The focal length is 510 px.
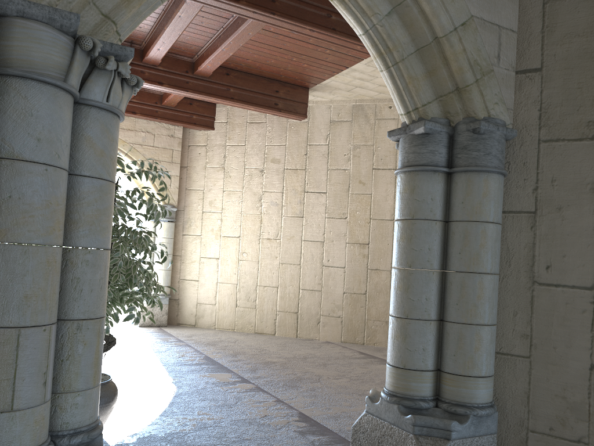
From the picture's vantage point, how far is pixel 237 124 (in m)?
7.56

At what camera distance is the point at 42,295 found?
1.48 metres

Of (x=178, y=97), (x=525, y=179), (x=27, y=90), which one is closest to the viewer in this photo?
(x=27, y=90)

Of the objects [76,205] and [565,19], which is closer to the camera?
[76,205]

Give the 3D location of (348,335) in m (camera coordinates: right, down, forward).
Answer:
(0.70, 1.20, 6.97)

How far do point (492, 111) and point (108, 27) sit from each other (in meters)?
1.67

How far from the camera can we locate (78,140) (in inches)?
64.9

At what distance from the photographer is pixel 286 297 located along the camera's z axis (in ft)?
23.7

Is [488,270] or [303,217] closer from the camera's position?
[488,270]

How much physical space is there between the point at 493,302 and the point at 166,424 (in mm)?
2080

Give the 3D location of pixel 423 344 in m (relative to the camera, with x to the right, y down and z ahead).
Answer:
(0.58, 0.45, 2.37)

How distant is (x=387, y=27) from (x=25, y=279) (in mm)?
1777

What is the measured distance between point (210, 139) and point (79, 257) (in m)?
6.26

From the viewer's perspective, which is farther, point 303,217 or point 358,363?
point 303,217

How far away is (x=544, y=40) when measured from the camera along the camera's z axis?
96.3 inches

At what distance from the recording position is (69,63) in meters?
1.55

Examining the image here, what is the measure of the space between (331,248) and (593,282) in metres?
4.89

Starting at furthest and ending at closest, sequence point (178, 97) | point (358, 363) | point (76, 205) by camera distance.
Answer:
point (178, 97) → point (358, 363) → point (76, 205)

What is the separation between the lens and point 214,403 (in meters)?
3.70

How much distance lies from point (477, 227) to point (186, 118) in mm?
5957

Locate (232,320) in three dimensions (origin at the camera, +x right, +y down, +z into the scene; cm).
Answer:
(-94, 106, 744)

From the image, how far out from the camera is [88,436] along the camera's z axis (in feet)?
5.50

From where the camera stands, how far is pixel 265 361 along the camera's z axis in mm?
5363
